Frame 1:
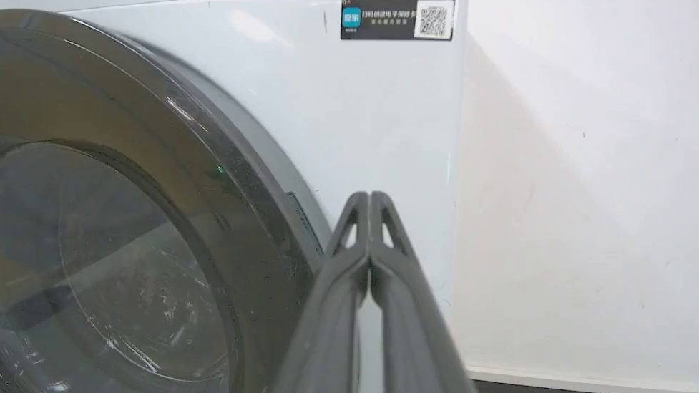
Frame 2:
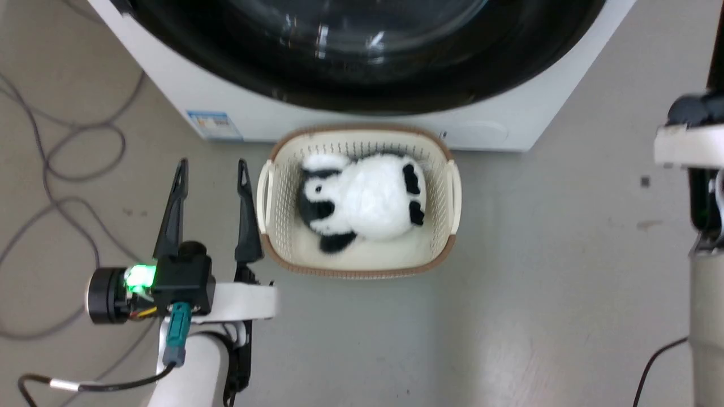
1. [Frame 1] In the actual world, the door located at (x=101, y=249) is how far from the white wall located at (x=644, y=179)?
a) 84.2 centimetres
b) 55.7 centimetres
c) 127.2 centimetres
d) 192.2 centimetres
a
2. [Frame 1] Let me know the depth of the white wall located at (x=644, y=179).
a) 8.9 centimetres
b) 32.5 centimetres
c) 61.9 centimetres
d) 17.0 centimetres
c
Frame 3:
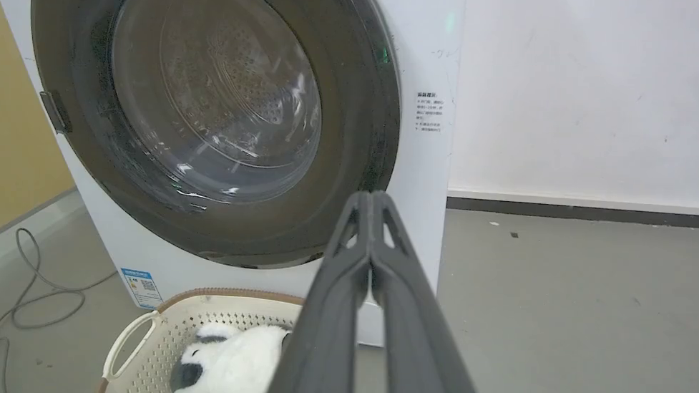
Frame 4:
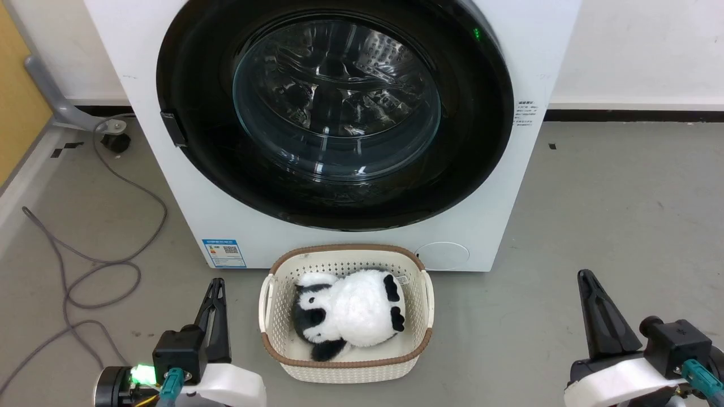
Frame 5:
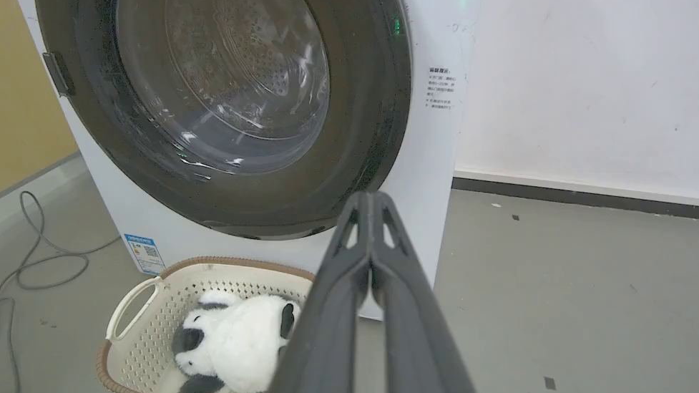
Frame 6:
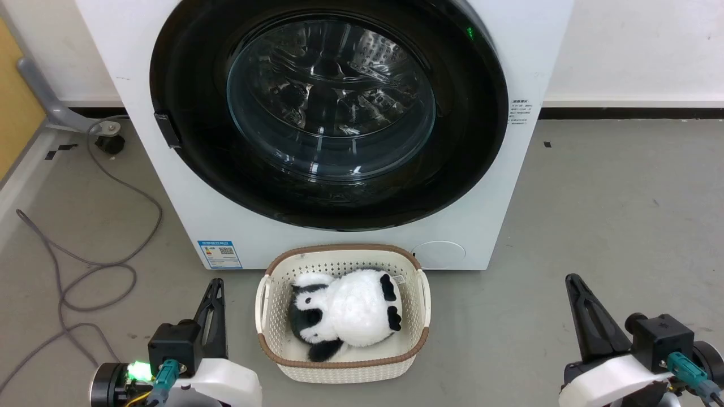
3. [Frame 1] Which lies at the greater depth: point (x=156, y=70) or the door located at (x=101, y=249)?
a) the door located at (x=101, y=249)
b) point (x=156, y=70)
a
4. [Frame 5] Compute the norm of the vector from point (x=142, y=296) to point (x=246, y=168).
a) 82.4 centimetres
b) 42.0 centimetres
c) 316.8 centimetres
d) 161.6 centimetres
b
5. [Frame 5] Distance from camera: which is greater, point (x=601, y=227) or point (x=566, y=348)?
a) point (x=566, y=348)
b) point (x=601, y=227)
b
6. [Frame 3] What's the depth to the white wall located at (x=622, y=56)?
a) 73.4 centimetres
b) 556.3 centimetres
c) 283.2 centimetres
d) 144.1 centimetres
a
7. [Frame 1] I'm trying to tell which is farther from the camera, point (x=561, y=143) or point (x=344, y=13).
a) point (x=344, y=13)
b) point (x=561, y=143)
b
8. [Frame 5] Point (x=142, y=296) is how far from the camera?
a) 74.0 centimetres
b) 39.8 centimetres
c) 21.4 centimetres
a
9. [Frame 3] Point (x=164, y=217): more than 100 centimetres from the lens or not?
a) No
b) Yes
a
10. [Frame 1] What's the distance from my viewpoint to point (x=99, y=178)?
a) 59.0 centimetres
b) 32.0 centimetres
b
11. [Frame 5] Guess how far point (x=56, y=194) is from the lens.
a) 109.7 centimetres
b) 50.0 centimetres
a
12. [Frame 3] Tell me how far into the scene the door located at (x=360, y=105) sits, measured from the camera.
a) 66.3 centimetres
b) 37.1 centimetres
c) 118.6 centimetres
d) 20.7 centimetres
b
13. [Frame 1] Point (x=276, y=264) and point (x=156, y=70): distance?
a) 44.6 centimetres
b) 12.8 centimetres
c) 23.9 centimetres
b
